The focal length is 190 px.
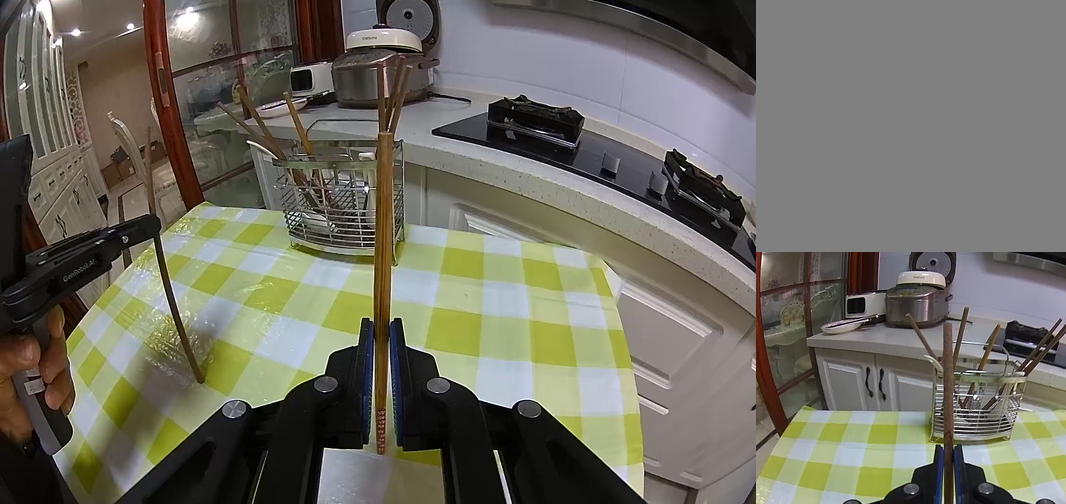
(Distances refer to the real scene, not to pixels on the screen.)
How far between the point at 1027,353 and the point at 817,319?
1073 millimetres

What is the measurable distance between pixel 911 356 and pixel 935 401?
301 millimetres

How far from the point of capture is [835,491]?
9.89 inches

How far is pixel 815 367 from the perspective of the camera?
1.078 m

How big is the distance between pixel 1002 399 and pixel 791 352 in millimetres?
1030

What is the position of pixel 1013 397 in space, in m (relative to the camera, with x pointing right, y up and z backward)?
(0.165, -0.029, -0.284)

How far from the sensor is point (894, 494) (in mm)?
70

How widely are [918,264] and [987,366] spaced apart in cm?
89.1

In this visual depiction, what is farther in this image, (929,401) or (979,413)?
(929,401)

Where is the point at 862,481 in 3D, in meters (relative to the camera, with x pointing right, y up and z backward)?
(-0.083, -0.159, -0.270)

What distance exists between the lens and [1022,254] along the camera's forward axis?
67.2 centimetres

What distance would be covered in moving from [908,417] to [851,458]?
0.158 metres

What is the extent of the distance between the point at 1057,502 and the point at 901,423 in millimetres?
338

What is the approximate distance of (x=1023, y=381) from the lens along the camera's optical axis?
0.890 feet

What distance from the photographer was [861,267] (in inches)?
44.63

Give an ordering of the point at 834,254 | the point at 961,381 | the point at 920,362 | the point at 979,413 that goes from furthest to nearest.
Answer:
the point at 834,254 > the point at 920,362 > the point at 979,413 > the point at 961,381

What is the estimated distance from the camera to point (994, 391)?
0.276 m

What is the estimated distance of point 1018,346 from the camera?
591 millimetres

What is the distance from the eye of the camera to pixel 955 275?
965mm

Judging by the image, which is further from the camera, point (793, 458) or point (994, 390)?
point (793, 458)

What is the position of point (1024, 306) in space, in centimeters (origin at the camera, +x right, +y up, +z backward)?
(57.2, 40.1, -85.2)

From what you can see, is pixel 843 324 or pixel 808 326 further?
pixel 808 326

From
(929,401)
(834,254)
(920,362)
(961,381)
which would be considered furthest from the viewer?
(834,254)
